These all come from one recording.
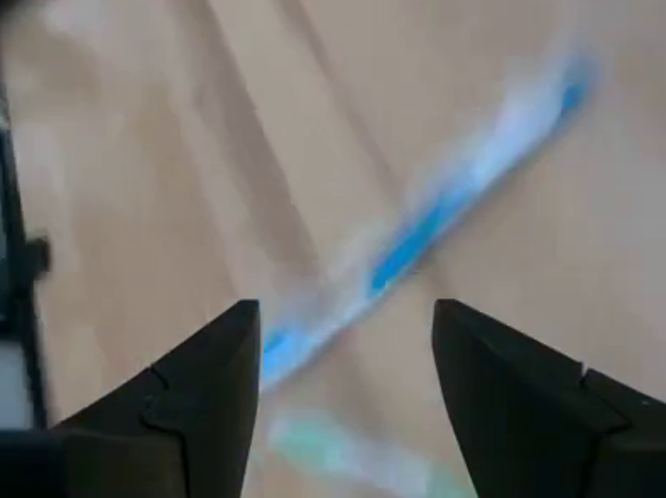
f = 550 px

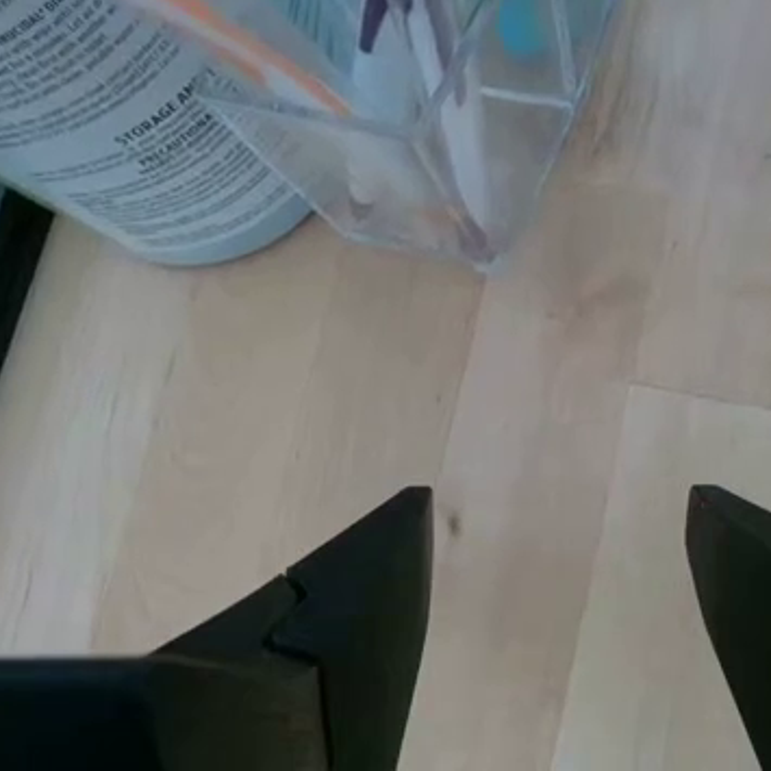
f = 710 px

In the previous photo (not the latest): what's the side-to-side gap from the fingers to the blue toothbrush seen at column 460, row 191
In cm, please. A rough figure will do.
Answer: 6 cm to the right
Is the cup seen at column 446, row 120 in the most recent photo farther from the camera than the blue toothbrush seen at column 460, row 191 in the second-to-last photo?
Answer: no
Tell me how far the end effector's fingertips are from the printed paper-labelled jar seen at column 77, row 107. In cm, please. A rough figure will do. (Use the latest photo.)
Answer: roughly 13 cm
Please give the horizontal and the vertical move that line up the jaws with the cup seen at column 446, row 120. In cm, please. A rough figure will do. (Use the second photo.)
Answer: 2 cm to the left, then 6 cm up
